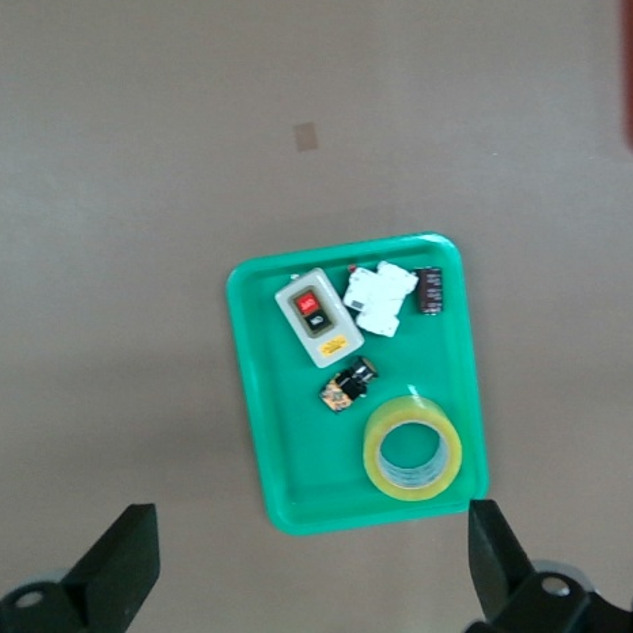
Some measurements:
Would a computed width ratio of the tape over the smooth green plastic tray at (x=315, y=484) above one be a mistake?
A: yes B: no
A: yes
If this photo were rotated 180 degrees, which side would the tape be on, left or right?
A: left B: right
A: left
To reach the tape from the image centre, should the gripper move away from or towards the image's left edge?
A: away from B: towards
A: away from
Which one would be too big for the other's tight-fitting case, the smooth green plastic tray at (x=315, y=484) or the tape?
A: the tape B: the smooth green plastic tray
B: the smooth green plastic tray
If y grows downward from the top of the photo, does the tape have a smaller y than the red button at (x=307, y=303)?
A: yes B: no
B: no
